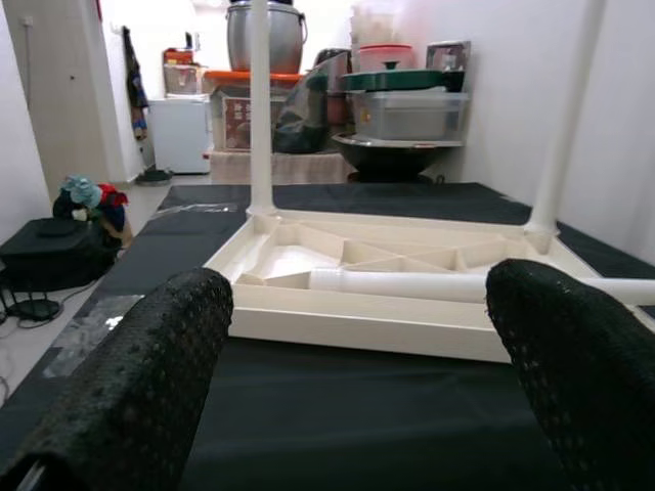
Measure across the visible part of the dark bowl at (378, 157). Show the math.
Real size ~ 24.2 cm
Endpoints: (341, 153), (430, 164)
Apparent size = sqrt((430 - 341)**2 + (164 - 153)**2) = 90 px
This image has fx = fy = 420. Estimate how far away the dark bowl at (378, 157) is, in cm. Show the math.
Distance = focal length * real size / apparent size = 420 * 24.2 / 90 = 112.9 cm
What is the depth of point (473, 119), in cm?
104.6
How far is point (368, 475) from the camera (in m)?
0.252
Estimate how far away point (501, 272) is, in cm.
9.3
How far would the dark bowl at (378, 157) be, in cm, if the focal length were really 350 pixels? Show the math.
Distance = focal length * real size / apparent size = 350 * 24.2 / 90 = 94.1 cm
